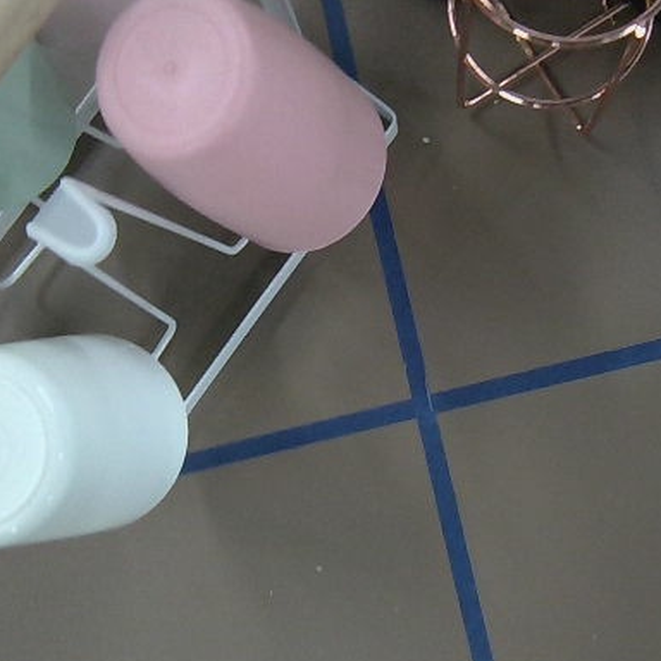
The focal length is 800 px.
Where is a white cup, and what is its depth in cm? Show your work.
Pixel: (37, 441)
Opposite edges: (21, 343), (49, 539)
Span in the image = √((49 - 21)² + (539 - 343)²) = 198 px
True span ≈ 6.0 cm
Depth = focal length · true span / span in the image = 800 · 6.0 / 198 = 24.2 cm
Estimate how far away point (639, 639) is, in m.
0.382
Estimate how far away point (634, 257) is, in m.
0.390
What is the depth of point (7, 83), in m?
0.275
